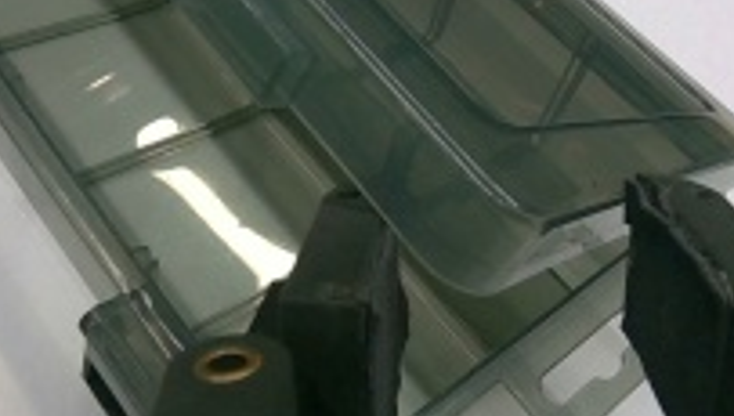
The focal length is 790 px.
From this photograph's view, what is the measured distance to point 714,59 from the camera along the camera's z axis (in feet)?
0.909

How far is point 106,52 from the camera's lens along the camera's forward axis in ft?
0.714

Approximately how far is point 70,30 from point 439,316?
126 millimetres

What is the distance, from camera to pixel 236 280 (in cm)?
18.3

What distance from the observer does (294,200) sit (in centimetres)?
20.0

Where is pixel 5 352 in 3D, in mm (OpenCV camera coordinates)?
(-71, 29, 164)

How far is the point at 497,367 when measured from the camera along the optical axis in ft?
0.455

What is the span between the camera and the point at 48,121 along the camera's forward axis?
20.1 centimetres

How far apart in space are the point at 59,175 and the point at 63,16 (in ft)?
0.321

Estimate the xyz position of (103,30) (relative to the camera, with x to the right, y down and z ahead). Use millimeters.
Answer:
(-71, -49, 222)

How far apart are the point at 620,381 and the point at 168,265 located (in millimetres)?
101

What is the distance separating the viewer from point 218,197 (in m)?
0.196

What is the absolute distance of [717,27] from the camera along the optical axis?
0.291 m

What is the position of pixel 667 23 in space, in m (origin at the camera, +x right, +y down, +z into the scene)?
(0.114, -0.070, 0.285)

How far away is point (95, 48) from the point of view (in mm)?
217
